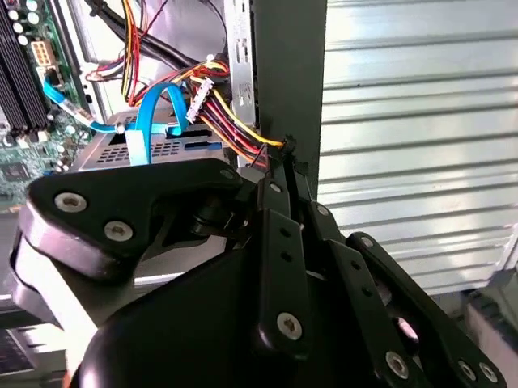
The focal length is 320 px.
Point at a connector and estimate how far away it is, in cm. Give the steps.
Pixel: (42, 48)
Endpoints: (34, 56), (52, 50)
Apparent span = √((52 - 34)² + (56 - 50)²) = 19 px
True span ≈ 1.6 cm
Depth = focal length × true span / apparent span = 320 × 1.6 / 19 = 26.9 cm
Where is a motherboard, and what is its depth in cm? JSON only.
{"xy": [42, 139], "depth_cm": 29.6}
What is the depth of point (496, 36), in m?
0.341
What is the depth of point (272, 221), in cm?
9.5
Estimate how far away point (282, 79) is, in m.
0.167
